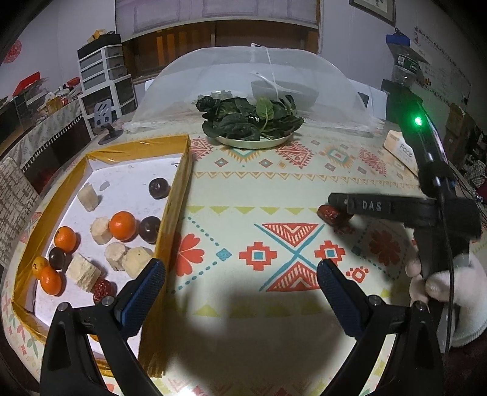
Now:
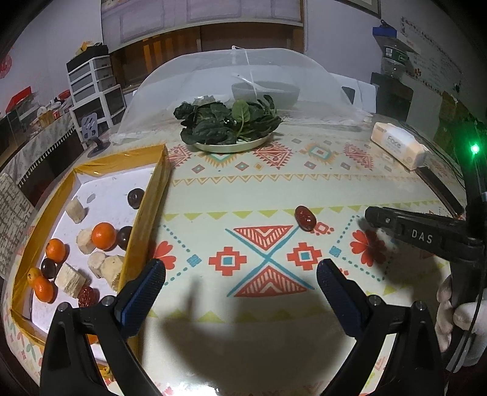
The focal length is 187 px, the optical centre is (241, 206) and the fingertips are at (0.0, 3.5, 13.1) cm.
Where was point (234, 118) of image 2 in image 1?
[258, 115]
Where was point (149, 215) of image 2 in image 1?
[175, 206]
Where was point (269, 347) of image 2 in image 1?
[300, 340]
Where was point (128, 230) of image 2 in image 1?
[154, 221]
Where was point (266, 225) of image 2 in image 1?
[293, 222]
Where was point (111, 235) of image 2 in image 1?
[132, 225]
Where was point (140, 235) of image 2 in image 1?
[168, 226]
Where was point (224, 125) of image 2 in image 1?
[248, 121]
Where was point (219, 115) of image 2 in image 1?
[244, 111]
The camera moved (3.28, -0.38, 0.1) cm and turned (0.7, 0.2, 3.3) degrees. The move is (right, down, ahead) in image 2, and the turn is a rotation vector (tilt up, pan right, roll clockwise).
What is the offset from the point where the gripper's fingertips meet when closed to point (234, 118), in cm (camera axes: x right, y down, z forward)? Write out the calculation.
Same point in image 1: (258, 115)
Lens distortion: too large to triangulate
Depth by eye ≈ 31.1 cm
Right of the camera ≈ -1.3 cm
Down from the camera ≈ -15.8 cm
Offset = (right, down, depth) - fingertips = (-1.3, -15.8, 31.1) - (0.0, 3.5, 13.1) = (-1.3, -19.3, 18.0) cm
Would closing now pinch that exact spot? no
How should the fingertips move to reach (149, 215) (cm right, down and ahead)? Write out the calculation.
Same point in image 1: (175, 206)
Lens distortion: too large to triangulate
Depth by eye ≈ 19.5 cm
Right of the camera ≈ -10.5 cm
Down from the camera ≈ 1.0 cm
Offset = (right, down, depth) - fingertips = (-10.5, 1.0, 19.5) - (0.0, 3.5, 13.1) = (-10.5, -2.5, 6.4) cm
Would closing now pinch that exact spot? no
